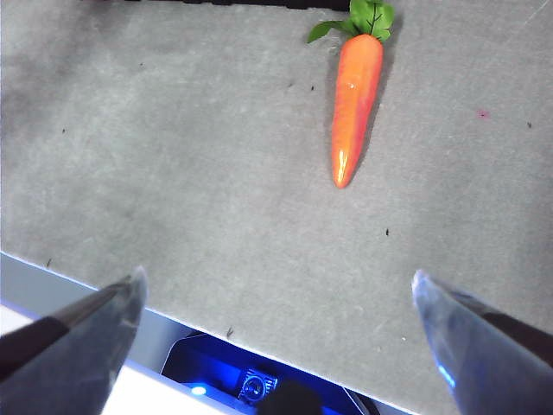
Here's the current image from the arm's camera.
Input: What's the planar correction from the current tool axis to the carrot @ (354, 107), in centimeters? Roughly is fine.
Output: Right 6 centimeters and up 3 centimeters
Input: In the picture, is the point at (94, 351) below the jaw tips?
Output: Yes
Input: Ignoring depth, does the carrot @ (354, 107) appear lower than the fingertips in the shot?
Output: No
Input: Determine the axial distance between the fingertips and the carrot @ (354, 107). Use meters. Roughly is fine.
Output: 0.23 meters
